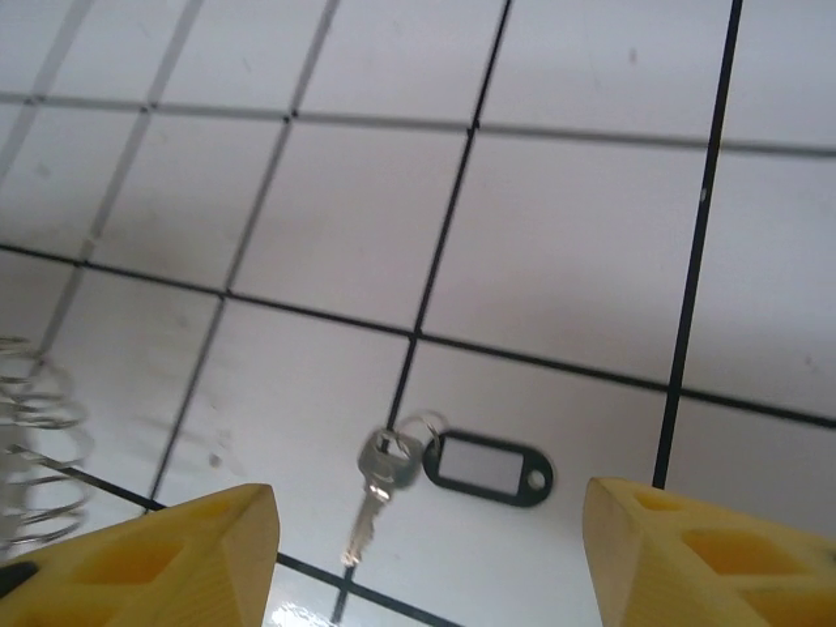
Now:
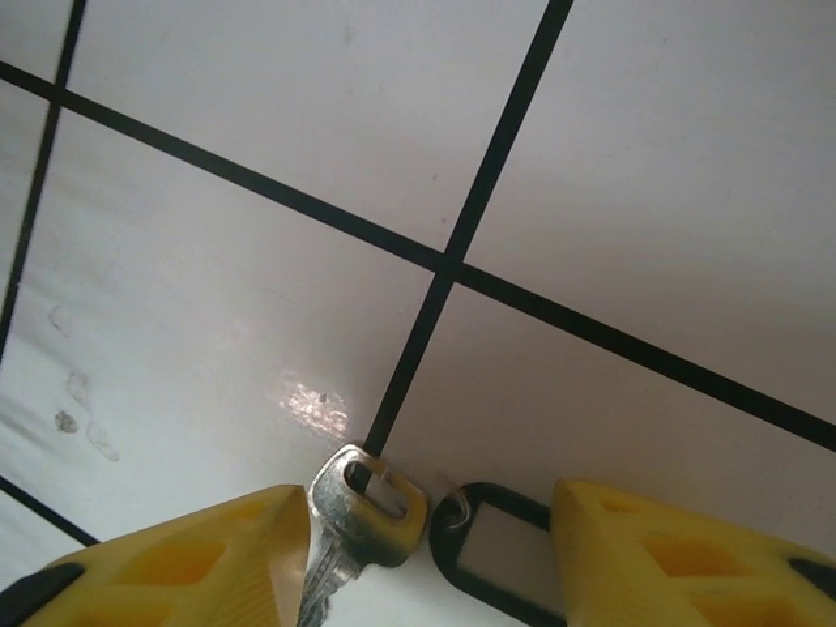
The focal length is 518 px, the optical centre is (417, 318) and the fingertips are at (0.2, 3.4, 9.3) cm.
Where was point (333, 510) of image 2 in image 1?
[371, 467]
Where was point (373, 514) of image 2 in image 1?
[393, 463]
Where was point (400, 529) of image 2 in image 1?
[408, 467]
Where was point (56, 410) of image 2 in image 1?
[209, 454]
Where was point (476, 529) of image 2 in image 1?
[446, 453]
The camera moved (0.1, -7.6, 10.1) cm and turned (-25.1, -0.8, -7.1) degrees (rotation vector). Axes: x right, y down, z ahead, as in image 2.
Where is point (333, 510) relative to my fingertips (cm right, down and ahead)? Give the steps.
In image 1: (371, 467)
Lens distortion: small
Without the rotation = (371, 467) rotated by (25.1, 0.8, 7.1) degrees = (376, 230)
Disparity in y = 230 - 510 = -280 px
Pixels from centre = 230 - 318 = -88 px
Depth = (focal length * move down - pixels from centre * move ahead) / disparity = (518 * (-7.6) - (-88) * 10.1) / (-280) = (-3936.8 - (-888.8)) / (-280) = -3048 / (-280) = 10.9 cm
Right of the camera = (x - centre x) * depth / focal length = (333 - 417) * 10.9 / 518 = -1.8 cm
Down from the camera = (y - centre y) * depth / focal length = (510 - 318) * 10.9 / 518 = 4.0 cm
Offset = (right, down, depth) - fingertips = (-1.8, 4.0, 10.9) - (0.2, 3.4, 9.3) = (-2.0, 0.6, 1.6) cm
Between the fingers? maybe
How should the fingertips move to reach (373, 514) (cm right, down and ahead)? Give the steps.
In image 1: (393, 463)
Lens distortion: small
Without the rotation = (393, 463) rotated by (25.1, 0.8, 7.1) degrees = (398, 229)
Disparity in y = 229 - 514 = -285 px
Pixels from centre = 229 - 318 = -89 px
Depth = (focal length * move down - pixels from centre * move ahead) / disparity = (518 * (-7.6) - (-89) * 10.1) / (-285) = (-3936.8 - (-898.9)) / (-285) = -3037.9 / (-285) = 10.7 cm
Right of the camera = (x - centre x) * depth / focal length = (373 - 417) * 10.7 / 518 = -0.9 cm
Down from the camera = (y - centre y) * depth / focal length = (514 - 318) * 10.7 / 518 = 4.0 cm
Offset = (right, down, depth) - fingertips = (-0.9, 4.0, 10.7) - (0.2, 3.4, 9.3) = (-1.1, 0.6, 1.4) cm
Between the fingers? maybe
